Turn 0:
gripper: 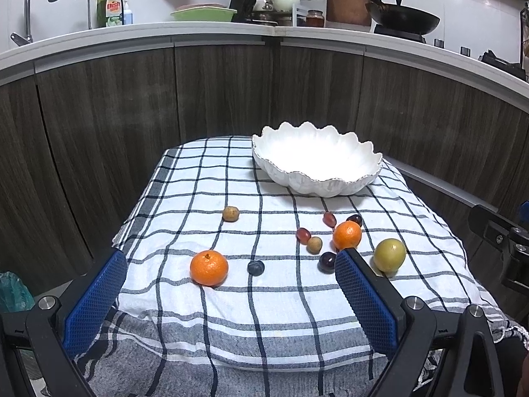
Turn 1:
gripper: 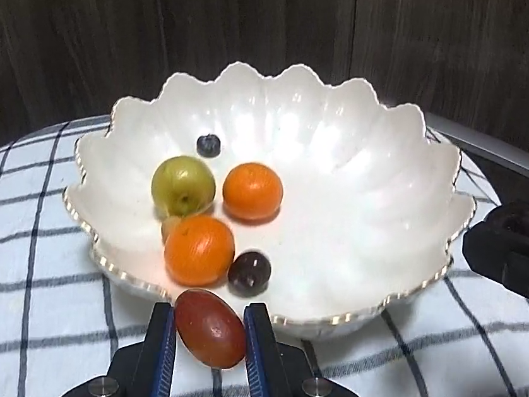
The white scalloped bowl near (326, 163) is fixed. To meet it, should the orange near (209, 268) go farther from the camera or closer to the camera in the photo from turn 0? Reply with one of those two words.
farther
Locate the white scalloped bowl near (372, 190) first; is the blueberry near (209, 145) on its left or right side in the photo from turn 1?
left
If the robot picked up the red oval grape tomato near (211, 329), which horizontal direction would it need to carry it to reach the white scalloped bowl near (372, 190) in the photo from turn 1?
right
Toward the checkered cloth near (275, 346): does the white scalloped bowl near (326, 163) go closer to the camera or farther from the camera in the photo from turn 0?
closer
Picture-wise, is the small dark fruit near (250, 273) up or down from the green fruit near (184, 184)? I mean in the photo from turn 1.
down
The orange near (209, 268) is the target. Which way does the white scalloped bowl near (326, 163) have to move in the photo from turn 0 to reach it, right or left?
left
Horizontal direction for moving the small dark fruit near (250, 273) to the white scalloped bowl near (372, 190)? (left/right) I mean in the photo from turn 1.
right
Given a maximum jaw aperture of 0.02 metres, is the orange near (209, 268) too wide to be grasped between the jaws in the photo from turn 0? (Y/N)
Y
